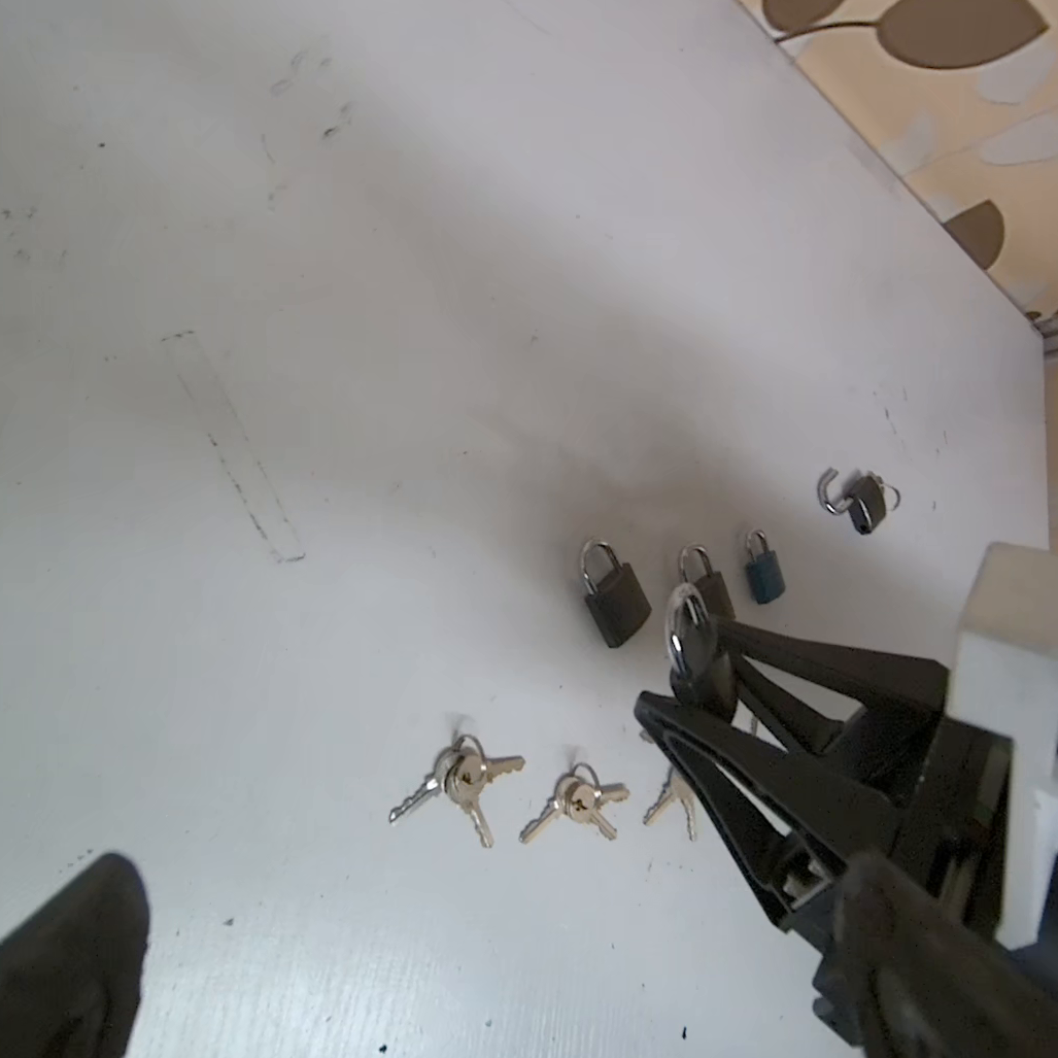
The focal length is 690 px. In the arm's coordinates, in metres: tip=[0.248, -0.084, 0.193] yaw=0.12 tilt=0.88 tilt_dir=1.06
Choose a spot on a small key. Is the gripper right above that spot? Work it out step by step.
Small key: at (473, 773)
Spot straight below the gripper: (182, 754)
Gap right in the image ≈ 0.119 m
Gap up in the image ≈ -0.016 m
Image right, in the arm's axes = (cos(yaw), sin(yaw)) = (cos(0.12), sin(0.12)) = (0.993, 0.120)
Image up, in the arm's axes = (-sin(yaw), cos(yaw)) = (-0.120, 0.993)
Move = gap right × image right + gap up × image up = 0.119 × (0.993, 0.120) + (-0.016) × (-0.120, 0.993) = (0.120, -0.002) m
Goal = tip + move = (0.248, -0.084) + (0.120, -0.002) = (0.368, -0.086) m
Distance to move = √(0.120² + (-0.002)²) = 0.120 m
Lined up (within 0.02 m)? 0.120 ≥ 0.02, so no
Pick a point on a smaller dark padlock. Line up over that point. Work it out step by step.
Smaller dark padlock: at (617, 601)
Spot straight below the gripper: (182, 754)
Gap right in the image ≈ 0.197 m
Gap up in the image ≈ 0.056 m
Image right, in the arm's axes = (cos(yaw), sin(yaw)) = (cos(0.12), sin(0.12)) = (0.993, 0.120)
Image up, in the arm's axes = (-sin(yaw), cos(yaw)) = (-0.120, 0.993)
Move = gap right × image right + gap up × image up = 0.197 × (0.993, 0.120) + 0.056 × (-0.120, 0.993) = (0.189, 0.079) m
Goal = tip + move = (0.248, -0.084) + (0.189, 0.079) = (0.437, -0.005) m
Distance to move = √(0.189² + 0.079²) = 0.205 m
Lined up before the move (within 0.02 m)? 0.205 ≥ 0.02, so no
